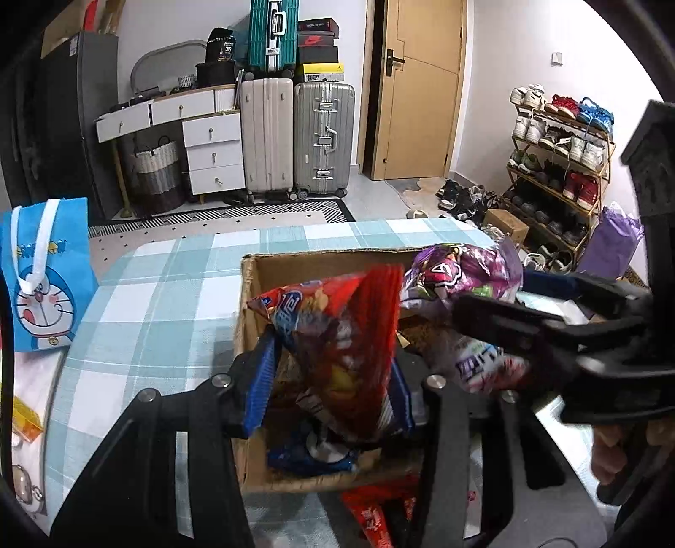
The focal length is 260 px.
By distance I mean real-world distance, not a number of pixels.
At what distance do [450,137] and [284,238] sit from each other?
304.0 centimetres

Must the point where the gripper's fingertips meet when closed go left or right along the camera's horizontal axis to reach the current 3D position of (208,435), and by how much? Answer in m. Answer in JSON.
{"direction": "left", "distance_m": 0.030}

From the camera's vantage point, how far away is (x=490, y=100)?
2021mm

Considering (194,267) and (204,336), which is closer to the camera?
(204,336)

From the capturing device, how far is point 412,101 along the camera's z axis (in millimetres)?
2255

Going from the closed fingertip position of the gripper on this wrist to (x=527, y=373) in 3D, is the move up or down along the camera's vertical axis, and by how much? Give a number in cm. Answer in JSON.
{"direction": "down", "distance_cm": 4.5}

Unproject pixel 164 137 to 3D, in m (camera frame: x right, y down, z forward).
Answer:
(-1.328, -1.026, 1.594)

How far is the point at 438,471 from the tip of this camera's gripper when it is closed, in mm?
94

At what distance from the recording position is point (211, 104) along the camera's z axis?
1.443 m

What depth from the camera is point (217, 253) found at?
459 millimetres

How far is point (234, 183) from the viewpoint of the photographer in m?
1.925

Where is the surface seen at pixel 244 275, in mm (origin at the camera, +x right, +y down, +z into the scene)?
(-74, 9, 216)

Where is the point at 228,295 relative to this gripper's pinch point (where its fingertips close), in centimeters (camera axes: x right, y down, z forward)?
(-15.5, 1.1, 24.5)

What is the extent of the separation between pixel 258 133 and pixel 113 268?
1653mm

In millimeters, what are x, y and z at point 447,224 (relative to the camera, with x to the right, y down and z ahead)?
(304, -105, 619)

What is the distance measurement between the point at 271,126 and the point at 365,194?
1017mm

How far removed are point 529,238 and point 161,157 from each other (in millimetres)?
3046

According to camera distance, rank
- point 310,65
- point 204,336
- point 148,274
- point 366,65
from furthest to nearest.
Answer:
point 366,65 > point 310,65 > point 148,274 > point 204,336

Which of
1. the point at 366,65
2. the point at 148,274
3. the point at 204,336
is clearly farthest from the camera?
the point at 366,65

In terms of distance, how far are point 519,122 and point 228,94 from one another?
2.284m

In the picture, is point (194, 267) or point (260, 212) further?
point (260, 212)

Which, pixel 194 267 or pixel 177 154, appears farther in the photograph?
pixel 177 154

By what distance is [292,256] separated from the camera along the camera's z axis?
24.4cm

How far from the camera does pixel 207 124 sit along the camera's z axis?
1.543m

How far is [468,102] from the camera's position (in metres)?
2.378

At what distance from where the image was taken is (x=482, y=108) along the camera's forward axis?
7.146 feet

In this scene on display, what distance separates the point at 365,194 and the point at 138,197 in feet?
6.840
